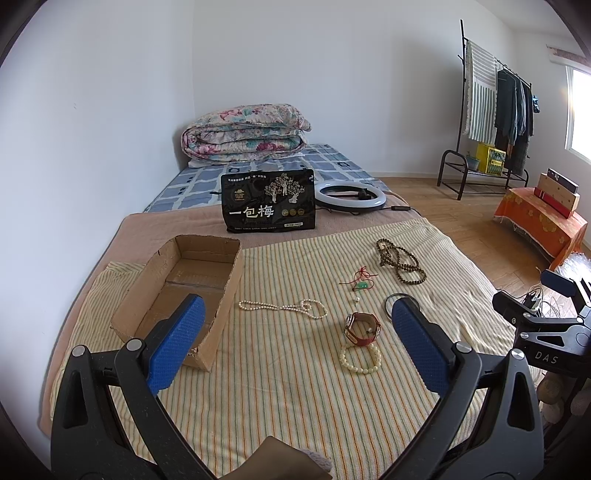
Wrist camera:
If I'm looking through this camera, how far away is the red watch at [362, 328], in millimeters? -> 332 mm
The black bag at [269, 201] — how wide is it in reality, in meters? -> 0.15 m
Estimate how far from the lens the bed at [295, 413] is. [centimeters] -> 22 cm
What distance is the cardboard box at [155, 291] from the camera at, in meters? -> 0.37 m
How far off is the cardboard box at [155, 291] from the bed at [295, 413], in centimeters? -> 33 cm
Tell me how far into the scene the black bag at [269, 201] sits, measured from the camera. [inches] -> 22 in
